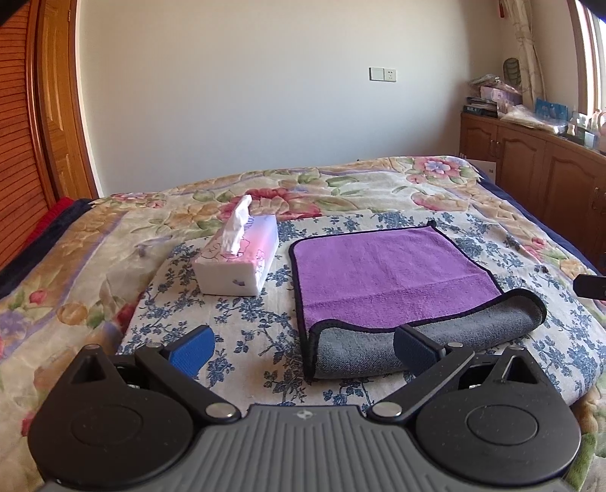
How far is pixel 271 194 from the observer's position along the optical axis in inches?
30.66

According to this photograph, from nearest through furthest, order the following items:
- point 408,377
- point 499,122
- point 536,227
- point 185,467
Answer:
point 185,467 → point 408,377 → point 536,227 → point 499,122

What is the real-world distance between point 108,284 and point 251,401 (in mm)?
401

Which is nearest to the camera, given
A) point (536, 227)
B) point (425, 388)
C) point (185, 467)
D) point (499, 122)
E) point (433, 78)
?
point (185, 467)

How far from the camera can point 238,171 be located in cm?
161.4

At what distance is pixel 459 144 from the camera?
5.289 feet

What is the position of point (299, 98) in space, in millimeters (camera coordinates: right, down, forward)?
(-36, -938, 1421)

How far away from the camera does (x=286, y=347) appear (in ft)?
0.96

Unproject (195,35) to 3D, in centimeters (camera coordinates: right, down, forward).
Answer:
(-63.0, -129.1, 111.9)

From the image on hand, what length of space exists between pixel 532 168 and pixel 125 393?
1.60 metres

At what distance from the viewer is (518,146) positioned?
1.07 meters

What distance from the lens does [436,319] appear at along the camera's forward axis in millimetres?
295

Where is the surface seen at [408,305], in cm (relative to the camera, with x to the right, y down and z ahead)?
(12.5, 5.3, 32.7)

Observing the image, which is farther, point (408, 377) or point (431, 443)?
point (408, 377)

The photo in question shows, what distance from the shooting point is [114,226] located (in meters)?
0.62

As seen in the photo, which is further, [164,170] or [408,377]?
[164,170]

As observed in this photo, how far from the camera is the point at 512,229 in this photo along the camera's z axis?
0.54 meters

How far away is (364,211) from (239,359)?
1.428 feet

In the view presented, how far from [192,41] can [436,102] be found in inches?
60.43

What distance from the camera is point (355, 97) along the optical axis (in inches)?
56.79

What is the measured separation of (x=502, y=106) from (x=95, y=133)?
2.52 meters

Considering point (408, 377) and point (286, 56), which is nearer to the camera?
point (408, 377)

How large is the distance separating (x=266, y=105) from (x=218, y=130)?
310 mm
